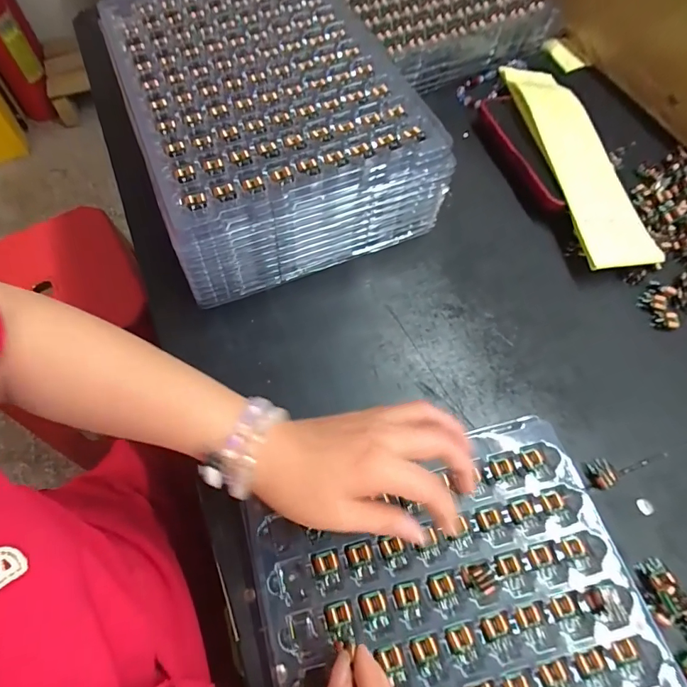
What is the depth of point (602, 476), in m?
0.32
